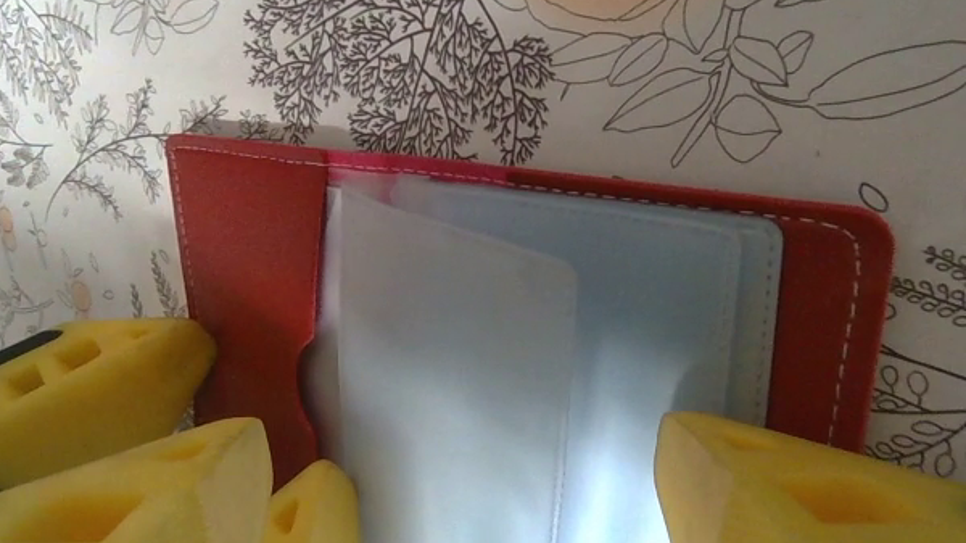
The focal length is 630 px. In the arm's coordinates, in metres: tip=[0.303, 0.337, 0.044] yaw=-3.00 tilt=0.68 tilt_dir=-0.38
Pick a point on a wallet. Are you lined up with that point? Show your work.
Wallet: at (480, 334)
Spot straight below the gripper: (538, 389)
Error right in the image ≈ -0.012 m
Error up in the image ≈ 0.008 m
Image right, in the arm's axes = (cos(yaw), sin(yaw)) = (cos(-3.00), sin(-3.00)) = (-0.990, -0.141)
Image up, in the arm's axes = (-sin(yaw), cos(yaw)) = (0.141, -0.990)
Move = error right × image right + error up × image up = -0.012 × (-0.990, -0.141) + 0.008 × (0.141, -0.990) = (0.013, -0.006) m
Goal = tip + move = (0.303, 0.337) + (0.013, -0.006) = (0.316, 0.331) m
Length of the move = √(0.013² + (-0.006)²) = 0.014 m
Lined up (within 0.02 m)? 0.014 < 0.02, so yes
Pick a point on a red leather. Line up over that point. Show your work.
Red leather: at (248, 197)
Spot straight below the gripper: (538, 389)
Error right in the image ≈ -0.079 m
Error up in the image ≈ 0.031 m
Image right, in the arm's axes = (cos(yaw), sin(yaw)) = (cos(-3.00), sin(-3.00)) = (-0.990, -0.141)
Image up, in the arm's axes = (-sin(yaw), cos(yaw)) = (0.141, -0.990)
Move = error right × image right + error up × image up = -0.079 × (-0.990, -0.141) + 0.031 × (0.141, -0.990) = (0.083, -0.020) m
Goal = tip + move = (0.303, 0.337) + (0.083, -0.020) = (0.386, 0.317) m
Length of the move = √(0.083² + (-0.020)²) = 0.085 m
Already lined up (within 0.02 m)? 0.085 ≥ 0.02, so no
